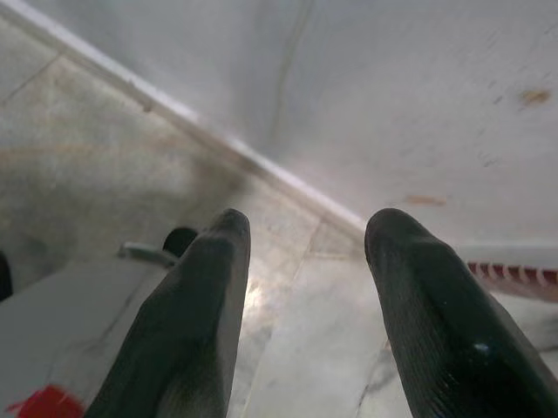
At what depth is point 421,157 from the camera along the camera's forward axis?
0.903ft

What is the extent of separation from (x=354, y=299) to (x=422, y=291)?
637 millimetres

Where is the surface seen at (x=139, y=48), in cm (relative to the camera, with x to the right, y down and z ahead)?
(-16.3, -18.3, 40.8)

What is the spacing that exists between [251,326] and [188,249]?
1.975ft

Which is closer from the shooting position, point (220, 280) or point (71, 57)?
point (220, 280)

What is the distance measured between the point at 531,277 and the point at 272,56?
1.110ft

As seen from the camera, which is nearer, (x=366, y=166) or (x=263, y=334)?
(x=366, y=166)

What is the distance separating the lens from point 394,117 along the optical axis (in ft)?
0.806

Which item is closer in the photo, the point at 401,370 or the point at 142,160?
the point at 401,370

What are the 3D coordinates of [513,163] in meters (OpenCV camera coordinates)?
(0.146, -0.026, 0.219)

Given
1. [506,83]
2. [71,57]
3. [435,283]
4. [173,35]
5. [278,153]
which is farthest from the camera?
[71,57]

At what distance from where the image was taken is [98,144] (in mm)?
618

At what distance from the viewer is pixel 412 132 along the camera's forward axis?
250 millimetres

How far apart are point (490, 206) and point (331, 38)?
0.192 meters

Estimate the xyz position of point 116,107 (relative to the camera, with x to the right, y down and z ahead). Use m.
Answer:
(-0.291, -0.174, 0.623)

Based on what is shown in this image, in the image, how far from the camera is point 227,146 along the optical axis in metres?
0.576

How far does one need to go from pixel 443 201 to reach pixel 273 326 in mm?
425

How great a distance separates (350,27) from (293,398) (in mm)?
649

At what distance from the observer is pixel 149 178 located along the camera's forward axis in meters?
0.625

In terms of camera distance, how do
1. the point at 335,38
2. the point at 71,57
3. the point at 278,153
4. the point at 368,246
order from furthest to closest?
the point at 71,57, the point at 278,153, the point at 335,38, the point at 368,246

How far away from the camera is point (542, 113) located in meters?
0.173

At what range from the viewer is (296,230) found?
0.653m

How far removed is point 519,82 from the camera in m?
0.164
